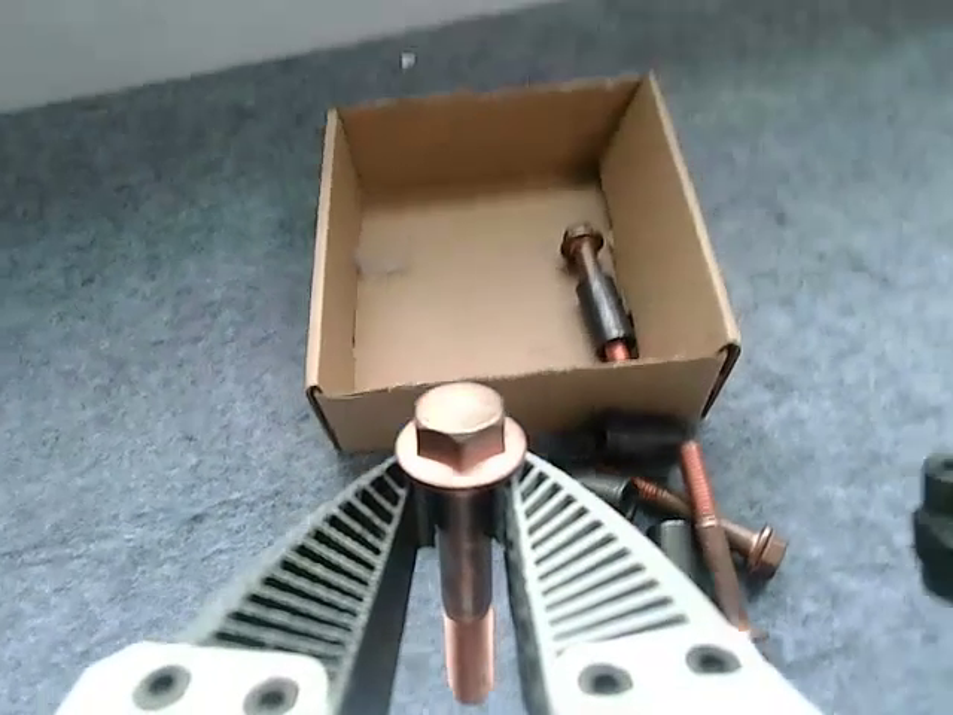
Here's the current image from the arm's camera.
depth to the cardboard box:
34.9 centimeters
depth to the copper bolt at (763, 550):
23.3 centimeters
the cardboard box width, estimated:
15.1 centimeters
